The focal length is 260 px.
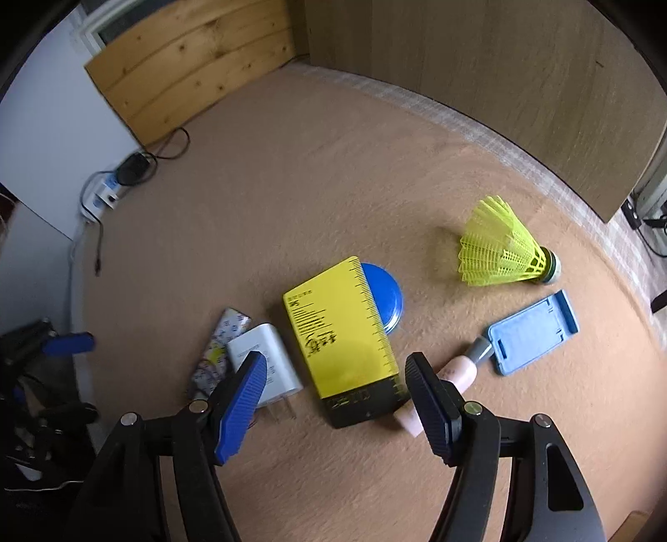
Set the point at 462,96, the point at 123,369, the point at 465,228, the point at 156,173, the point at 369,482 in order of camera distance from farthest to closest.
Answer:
the point at 156,173 → the point at 462,96 → the point at 123,369 → the point at 465,228 → the point at 369,482

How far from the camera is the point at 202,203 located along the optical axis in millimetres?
239

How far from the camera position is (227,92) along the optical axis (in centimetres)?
36.6

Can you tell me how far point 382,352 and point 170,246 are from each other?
233mm

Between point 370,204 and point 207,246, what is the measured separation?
0.491ft

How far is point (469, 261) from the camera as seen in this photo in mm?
151

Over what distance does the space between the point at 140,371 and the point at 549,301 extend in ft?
1.14

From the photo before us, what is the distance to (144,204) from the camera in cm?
27.6

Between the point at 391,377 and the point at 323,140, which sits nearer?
the point at 391,377

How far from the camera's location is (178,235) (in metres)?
0.23

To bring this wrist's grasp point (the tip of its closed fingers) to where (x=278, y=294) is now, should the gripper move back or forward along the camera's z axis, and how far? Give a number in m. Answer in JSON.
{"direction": "forward", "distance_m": 0.052}

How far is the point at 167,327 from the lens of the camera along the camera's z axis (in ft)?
0.63

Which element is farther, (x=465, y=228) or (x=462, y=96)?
(x=462, y=96)

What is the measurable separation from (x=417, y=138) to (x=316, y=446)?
0.28m

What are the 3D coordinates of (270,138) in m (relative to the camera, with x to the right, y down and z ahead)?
(-0.075, -0.175, 0.258)

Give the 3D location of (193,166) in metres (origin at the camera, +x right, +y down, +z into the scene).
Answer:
(-0.187, -0.161, 0.276)

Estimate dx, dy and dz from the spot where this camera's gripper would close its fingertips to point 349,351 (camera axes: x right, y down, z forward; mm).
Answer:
(8, -1, 11)

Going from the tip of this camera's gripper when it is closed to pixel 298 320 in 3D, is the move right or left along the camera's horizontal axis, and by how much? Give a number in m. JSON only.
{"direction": "left", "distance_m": 0.022}

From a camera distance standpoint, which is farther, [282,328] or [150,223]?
[150,223]

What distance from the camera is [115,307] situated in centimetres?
21.9

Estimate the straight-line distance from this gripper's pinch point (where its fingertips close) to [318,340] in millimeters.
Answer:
18

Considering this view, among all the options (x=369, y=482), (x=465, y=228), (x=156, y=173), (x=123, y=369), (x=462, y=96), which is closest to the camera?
(x=369, y=482)

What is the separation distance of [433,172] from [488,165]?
60 millimetres

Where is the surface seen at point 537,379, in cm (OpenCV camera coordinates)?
(13.4, 6.1, 12.2)

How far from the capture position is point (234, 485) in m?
0.13

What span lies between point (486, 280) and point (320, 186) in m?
0.15

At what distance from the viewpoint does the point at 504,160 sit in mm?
188
